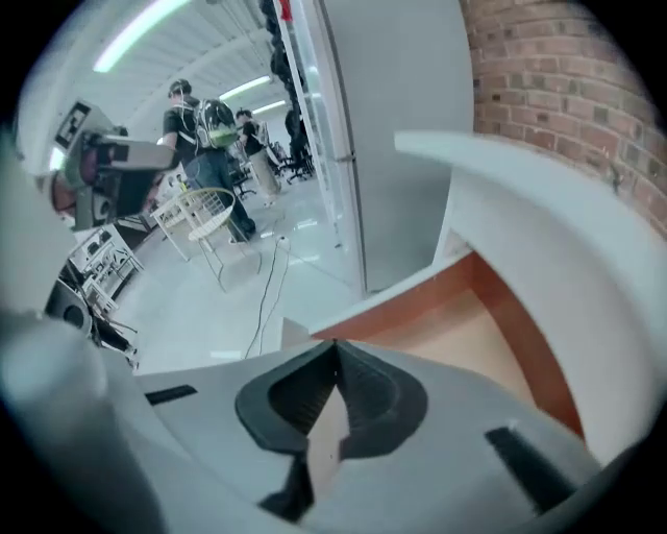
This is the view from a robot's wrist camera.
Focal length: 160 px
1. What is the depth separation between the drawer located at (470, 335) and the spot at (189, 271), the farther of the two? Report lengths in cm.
144.9 centimetres
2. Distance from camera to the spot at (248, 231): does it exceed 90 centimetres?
yes
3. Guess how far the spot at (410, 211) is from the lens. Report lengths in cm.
57.3 centimetres
